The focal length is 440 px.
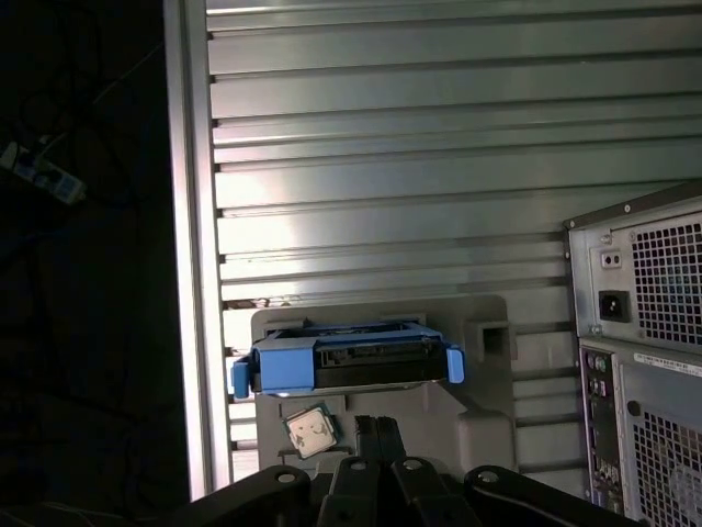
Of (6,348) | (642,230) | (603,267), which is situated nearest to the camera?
(642,230)

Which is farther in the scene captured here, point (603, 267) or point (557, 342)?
point (557, 342)

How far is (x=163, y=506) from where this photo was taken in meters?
1.163

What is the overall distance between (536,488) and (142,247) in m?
1.255

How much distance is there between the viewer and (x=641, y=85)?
0.390 metres

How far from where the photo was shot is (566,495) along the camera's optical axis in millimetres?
98

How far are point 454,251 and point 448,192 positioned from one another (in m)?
0.052

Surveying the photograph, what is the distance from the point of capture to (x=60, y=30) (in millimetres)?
1210

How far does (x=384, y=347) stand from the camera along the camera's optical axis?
22.1 centimetres

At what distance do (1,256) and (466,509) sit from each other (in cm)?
144.6

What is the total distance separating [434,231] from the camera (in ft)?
1.244

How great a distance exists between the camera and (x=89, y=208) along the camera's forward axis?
118.5 cm

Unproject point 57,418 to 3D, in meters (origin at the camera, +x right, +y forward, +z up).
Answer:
(-0.790, 1.154, -0.402)

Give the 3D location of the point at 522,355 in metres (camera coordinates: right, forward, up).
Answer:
(0.149, 0.375, -0.074)

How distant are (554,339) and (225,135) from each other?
1.111 ft

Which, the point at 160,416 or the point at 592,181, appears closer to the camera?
the point at 592,181

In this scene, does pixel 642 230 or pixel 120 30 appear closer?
pixel 642 230

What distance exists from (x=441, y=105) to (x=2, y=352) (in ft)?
4.335

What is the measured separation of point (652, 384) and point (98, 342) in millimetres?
1257

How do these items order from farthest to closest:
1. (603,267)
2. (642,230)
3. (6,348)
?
(6,348), (603,267), (642,230)

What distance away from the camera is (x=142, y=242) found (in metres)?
1.189

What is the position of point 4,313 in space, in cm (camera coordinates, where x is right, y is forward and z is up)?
(-93.0, 115.2, -11.8)

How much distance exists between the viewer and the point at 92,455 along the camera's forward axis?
1.157m
